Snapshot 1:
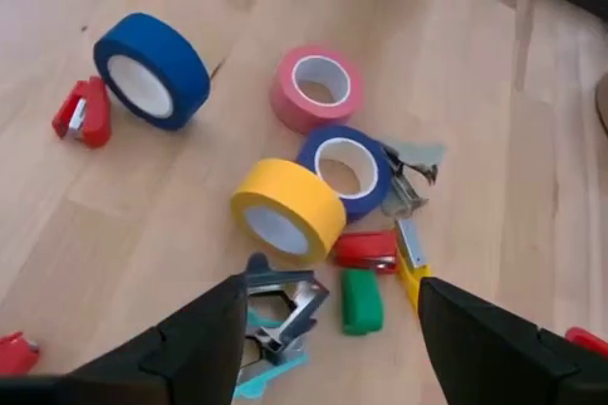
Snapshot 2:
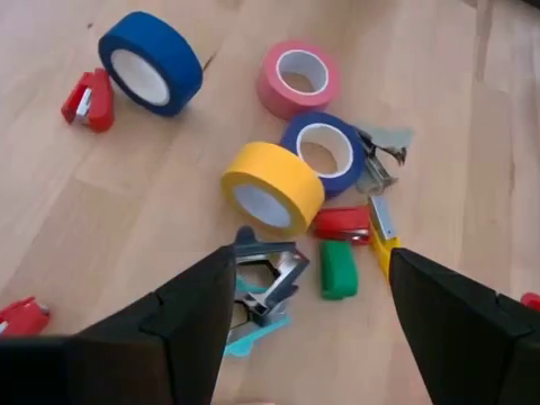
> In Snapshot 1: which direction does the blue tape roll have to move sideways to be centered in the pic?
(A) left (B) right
B
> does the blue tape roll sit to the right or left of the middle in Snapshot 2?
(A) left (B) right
A
